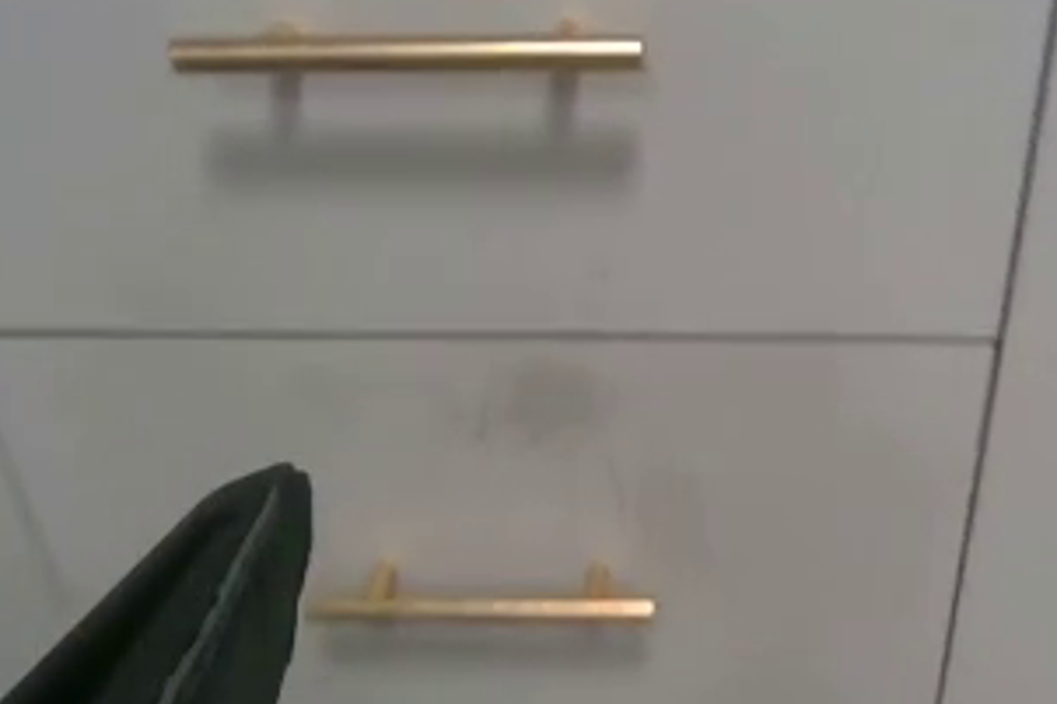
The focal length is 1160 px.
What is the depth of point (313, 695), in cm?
58.9
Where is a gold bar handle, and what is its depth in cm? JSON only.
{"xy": [285, 50], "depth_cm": 37.2}
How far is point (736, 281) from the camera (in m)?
0.44
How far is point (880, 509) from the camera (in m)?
0.52
